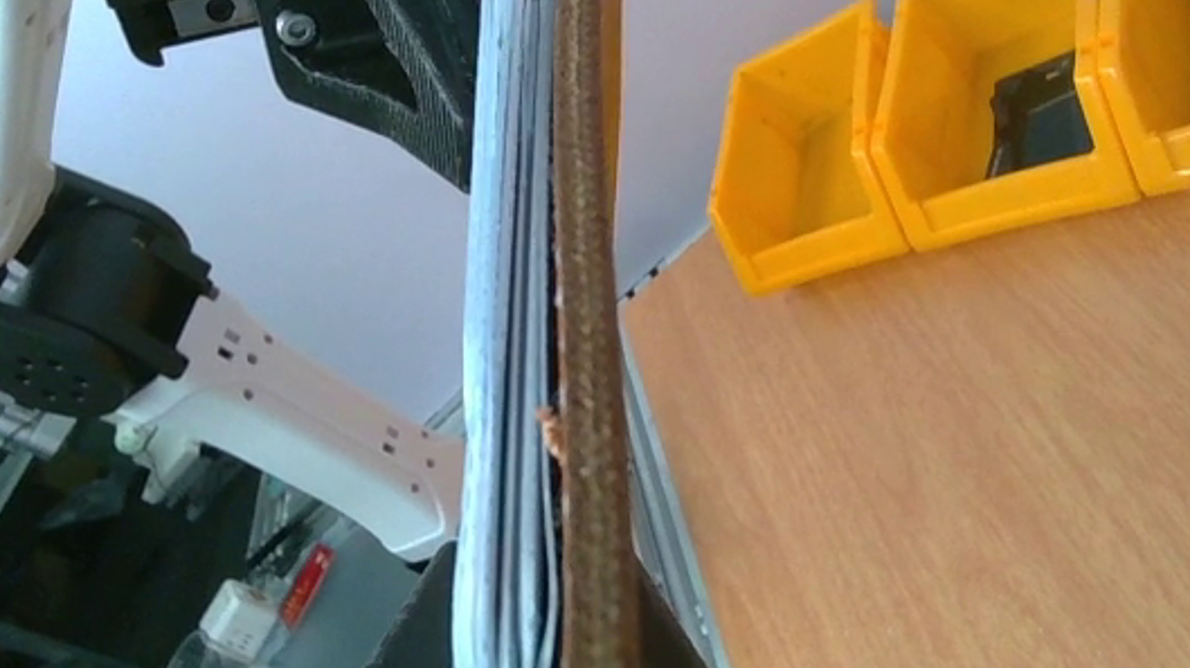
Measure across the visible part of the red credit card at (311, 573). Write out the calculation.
Real size ~ 9.0 cm
Endpoints: (285, 625), (326, 545)
Apparent size = sqrt((326 - 285)**2 + (625 - 545)**2) = 90 px
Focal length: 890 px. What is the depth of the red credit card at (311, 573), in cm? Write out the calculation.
Distance = focal length * real size / apparent size = 890 * 9.0 / 90 = 89.0 cm
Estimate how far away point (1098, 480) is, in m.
0.398
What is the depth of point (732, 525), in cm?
55.1
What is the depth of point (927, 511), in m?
0.454
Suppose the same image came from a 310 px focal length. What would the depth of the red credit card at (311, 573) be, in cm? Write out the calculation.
Distance = focal length * real size / apparent size = 310 * 9.0 / 90 = 31.0 cm
